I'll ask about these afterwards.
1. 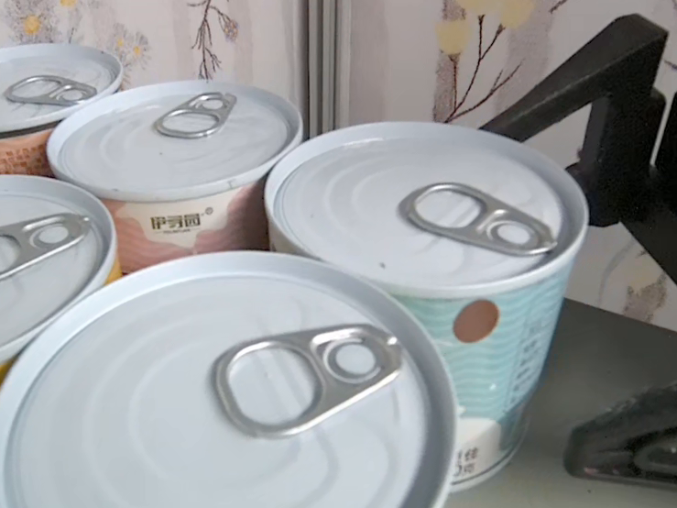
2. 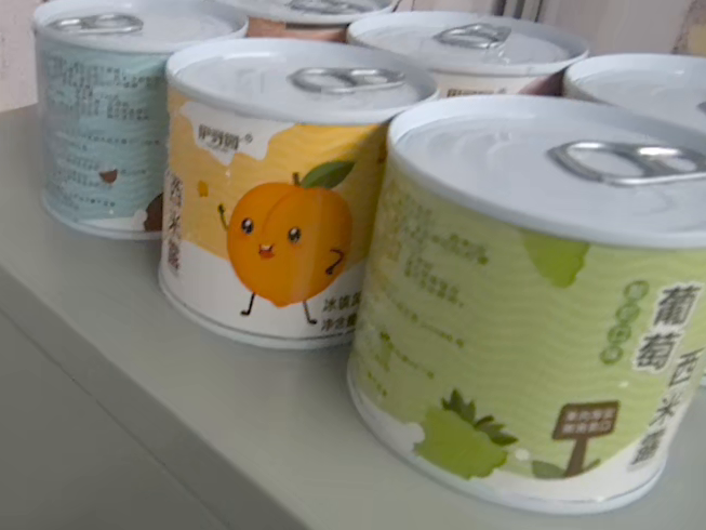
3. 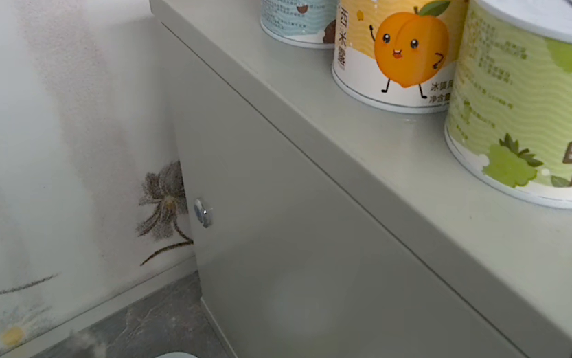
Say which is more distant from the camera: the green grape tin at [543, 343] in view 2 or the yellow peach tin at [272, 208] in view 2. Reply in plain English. The yellow peach tin lies farther out.
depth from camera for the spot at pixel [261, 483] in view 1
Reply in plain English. Depth: 3.4 inches.
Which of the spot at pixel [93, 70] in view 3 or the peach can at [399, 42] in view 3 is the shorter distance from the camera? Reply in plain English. It looks like the peach can at [399, 42] in view 3 is nearer.
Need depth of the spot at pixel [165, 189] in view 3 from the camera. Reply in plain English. Maybe 22.6 inches.
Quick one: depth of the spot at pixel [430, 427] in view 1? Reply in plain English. It's about 3.8 inches away.
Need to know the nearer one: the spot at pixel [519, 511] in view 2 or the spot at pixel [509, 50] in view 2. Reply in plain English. It's the spot at pixel [519, 511] in view 2.
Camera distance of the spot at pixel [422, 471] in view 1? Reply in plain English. I'd estimate 3.5 inches.
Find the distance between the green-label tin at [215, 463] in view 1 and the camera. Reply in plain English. The green-label tin at [215, 463] in view 1 sits about 3.5 inches away.
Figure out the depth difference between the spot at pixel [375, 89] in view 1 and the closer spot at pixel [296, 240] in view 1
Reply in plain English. The spot at pixel [375, 89] in view 1 is 26.6 inches farther back.
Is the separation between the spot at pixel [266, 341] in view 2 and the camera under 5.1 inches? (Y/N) N
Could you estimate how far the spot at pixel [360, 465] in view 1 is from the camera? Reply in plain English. Roughly 3.5 inches from the viewpoint.
